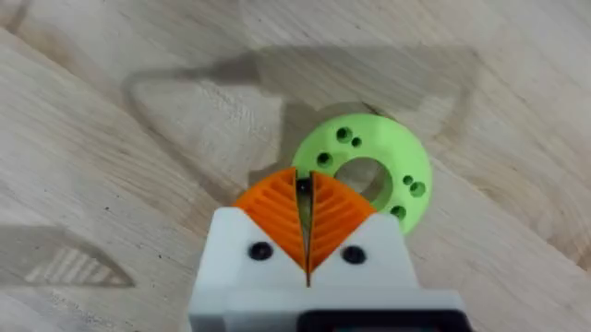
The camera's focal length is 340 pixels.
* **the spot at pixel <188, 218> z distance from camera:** 22.6 centimeters
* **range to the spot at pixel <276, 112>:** 21.6 centimeters
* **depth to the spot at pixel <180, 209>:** 22.5 centimeters
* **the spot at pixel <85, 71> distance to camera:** 20.4 centimeters
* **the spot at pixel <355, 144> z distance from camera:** 20.6 centimeters
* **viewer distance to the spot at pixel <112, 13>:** 19.9 centimeters
